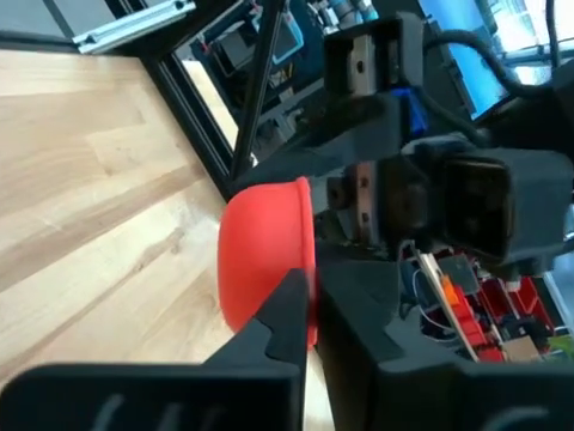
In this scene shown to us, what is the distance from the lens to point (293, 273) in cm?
10.0

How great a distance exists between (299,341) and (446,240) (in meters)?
0.162

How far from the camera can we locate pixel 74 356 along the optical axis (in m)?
0.266

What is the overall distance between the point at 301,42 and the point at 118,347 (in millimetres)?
2300

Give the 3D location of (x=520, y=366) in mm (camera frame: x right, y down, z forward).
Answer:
(22, 14, 37)

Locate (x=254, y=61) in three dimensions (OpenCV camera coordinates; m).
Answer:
(-0.041, -0.190, 0.479)

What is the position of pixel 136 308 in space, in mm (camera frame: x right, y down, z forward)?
(-131, 81, 331)

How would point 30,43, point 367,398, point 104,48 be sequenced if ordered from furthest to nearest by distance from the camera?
point 104,48
point 30,43
point 367,398

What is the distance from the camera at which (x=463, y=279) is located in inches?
136.28

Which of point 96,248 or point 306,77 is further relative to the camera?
point 306,77

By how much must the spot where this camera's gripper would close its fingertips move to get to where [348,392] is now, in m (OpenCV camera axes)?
(0.006, 0.013, -0.039)

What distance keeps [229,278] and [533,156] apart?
146mm

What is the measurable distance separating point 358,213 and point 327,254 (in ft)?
0.131

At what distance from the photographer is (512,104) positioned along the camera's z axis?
228 millimetres

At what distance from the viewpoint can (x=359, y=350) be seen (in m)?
0.063

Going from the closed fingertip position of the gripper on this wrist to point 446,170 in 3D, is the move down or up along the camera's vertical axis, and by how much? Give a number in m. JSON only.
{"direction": "up", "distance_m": 0.042}

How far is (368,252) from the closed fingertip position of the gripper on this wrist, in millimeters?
99

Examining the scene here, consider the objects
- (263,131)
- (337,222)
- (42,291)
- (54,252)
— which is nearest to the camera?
(337,222)

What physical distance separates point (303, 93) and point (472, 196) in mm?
2549

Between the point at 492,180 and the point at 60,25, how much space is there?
1.454ft

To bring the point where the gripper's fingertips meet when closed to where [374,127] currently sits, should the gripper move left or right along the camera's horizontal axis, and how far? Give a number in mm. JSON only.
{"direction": "right", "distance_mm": 35}

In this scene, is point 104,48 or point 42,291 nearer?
point 42,291

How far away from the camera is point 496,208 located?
0.577 ft

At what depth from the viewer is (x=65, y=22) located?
41.1 centimetres

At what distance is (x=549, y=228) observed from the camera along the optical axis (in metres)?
0.171

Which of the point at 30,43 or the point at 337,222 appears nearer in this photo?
the point at 337,222

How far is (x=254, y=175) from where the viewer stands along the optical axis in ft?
0.536
